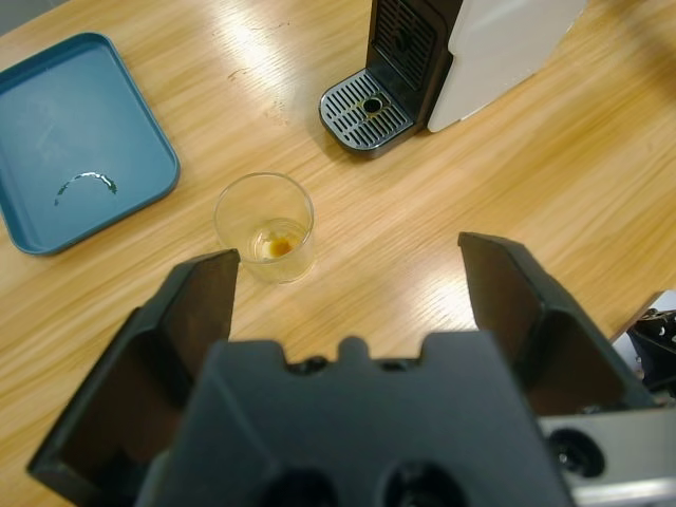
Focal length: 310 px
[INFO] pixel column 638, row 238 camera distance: 32.9 centimetres
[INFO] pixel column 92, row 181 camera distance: 31.2 centimetres
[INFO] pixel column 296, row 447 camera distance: 4.3 centimetres
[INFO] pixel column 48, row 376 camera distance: 26.9 centimetres
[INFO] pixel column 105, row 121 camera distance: 32.8 centimetres
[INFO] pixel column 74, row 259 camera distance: 29.4 centimetres
